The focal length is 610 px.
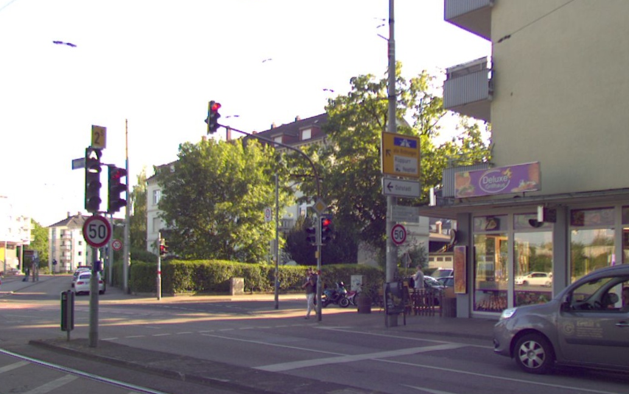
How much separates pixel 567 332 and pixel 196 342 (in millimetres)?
7194

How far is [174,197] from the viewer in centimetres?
3883

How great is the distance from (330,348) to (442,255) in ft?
225

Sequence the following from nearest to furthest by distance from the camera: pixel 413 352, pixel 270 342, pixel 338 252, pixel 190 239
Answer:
pixel 413 352, pixel 270 342, pixel 190 239, pixel 338 252

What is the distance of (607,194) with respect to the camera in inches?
577

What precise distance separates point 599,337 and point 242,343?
266 inches

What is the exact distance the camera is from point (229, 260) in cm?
4156

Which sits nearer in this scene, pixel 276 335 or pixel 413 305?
pixel 276 335

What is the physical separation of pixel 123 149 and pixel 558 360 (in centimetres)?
3309

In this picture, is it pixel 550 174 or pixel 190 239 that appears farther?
pixel 190 239

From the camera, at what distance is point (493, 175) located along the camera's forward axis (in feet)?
53.9

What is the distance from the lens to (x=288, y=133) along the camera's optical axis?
6113 centimetres

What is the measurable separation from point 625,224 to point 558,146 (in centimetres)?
268

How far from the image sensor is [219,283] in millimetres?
35819

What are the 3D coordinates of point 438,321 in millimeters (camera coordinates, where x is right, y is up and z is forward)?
(3601, -3533, 17499)

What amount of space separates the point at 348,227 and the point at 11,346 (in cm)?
1813

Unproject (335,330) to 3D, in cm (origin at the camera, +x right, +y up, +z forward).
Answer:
(56, -341, 1572)

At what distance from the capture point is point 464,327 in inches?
620

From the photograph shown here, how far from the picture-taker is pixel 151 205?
3120 inches

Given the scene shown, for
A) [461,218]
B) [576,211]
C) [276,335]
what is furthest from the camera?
[461,218]

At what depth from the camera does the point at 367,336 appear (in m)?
14.3

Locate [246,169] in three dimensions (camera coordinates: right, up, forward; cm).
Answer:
(-454, 172, 4065)

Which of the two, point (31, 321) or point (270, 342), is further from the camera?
point (31, 321)
